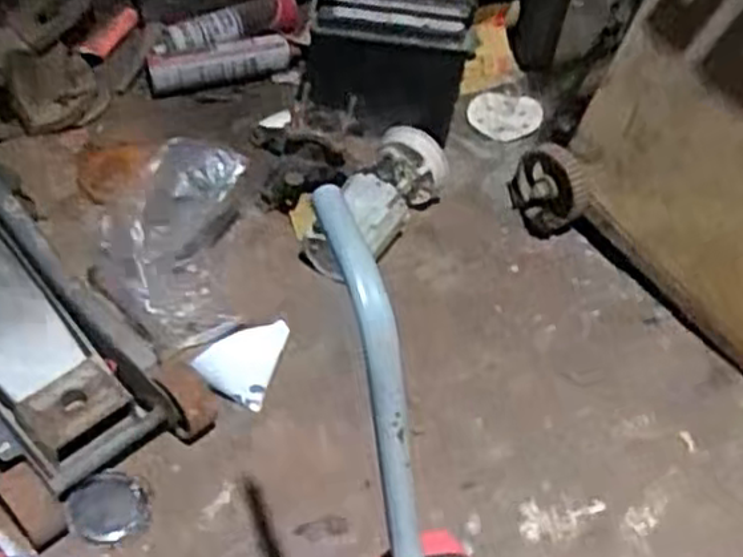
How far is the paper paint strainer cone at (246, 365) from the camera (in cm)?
109.8
